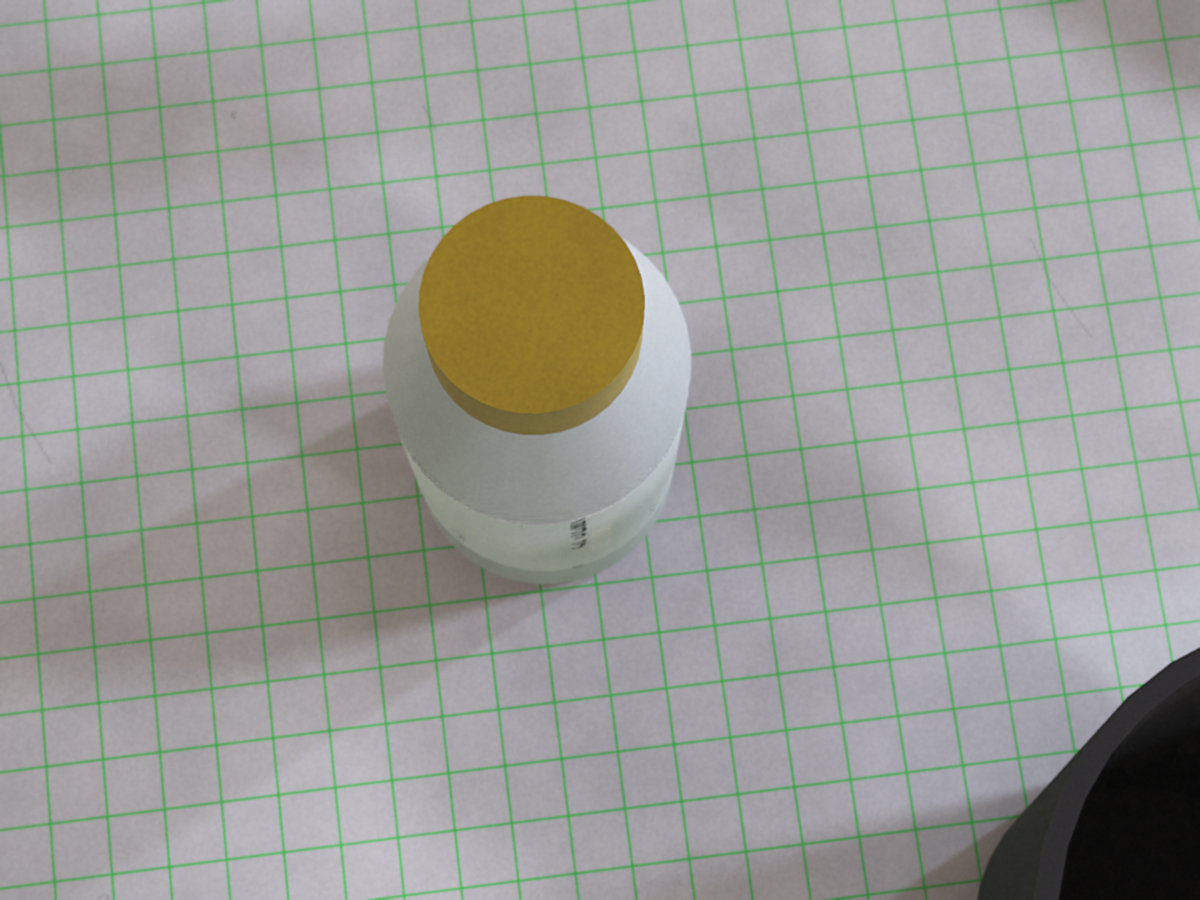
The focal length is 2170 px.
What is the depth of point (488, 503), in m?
0.31
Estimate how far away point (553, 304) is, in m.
0.29
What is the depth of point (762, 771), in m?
0.37
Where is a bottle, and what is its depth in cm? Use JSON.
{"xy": [539, 388], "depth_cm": 28.4}
